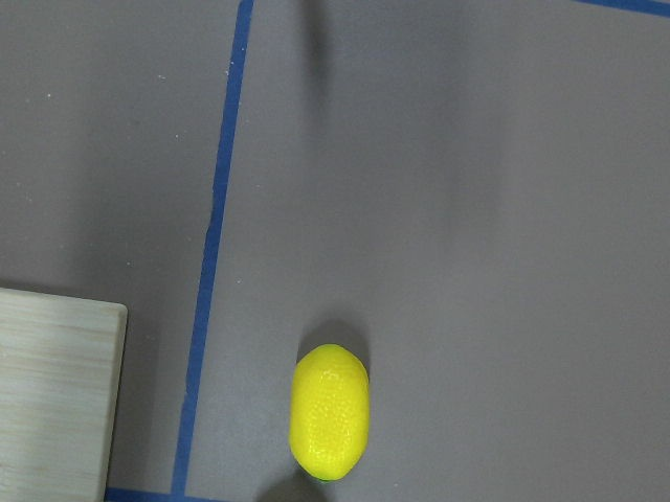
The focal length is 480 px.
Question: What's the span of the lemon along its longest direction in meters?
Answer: 0.083 m.

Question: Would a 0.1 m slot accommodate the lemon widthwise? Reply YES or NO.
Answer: YES.

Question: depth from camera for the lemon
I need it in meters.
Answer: 0.298 m.

